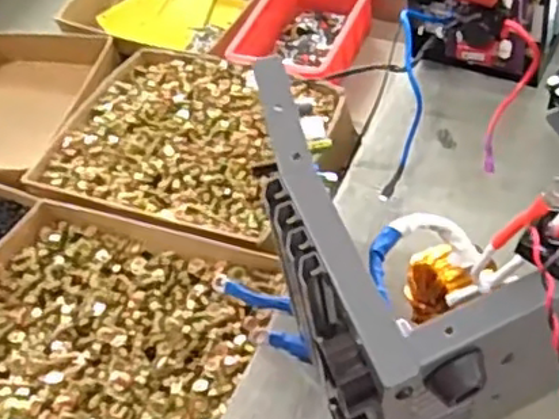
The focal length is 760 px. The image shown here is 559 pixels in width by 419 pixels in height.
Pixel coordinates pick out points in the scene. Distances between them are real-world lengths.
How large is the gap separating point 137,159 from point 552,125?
1.088ft

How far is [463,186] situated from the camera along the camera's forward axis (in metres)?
0.529

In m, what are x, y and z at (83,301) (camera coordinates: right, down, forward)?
(-0.132, 0.063, 0.580)

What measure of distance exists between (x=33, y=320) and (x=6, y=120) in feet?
0.899

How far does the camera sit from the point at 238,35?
28.69 inches

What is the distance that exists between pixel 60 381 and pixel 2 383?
0.039 meters

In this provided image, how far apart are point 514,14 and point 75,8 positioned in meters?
0.466

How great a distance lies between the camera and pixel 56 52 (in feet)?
2.676

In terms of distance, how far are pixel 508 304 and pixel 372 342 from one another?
58mm

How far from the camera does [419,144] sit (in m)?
0.560

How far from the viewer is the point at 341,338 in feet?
1.048

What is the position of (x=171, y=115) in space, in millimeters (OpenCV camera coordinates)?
(-85, -79, 662)

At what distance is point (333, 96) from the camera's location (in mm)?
632

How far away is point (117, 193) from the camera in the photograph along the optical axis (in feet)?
2.068

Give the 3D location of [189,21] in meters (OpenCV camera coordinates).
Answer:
(-0.087, -0.191, 0.793)

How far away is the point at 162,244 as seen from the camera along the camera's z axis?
584 mm

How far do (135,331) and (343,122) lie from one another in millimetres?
226

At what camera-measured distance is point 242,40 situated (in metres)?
0.727
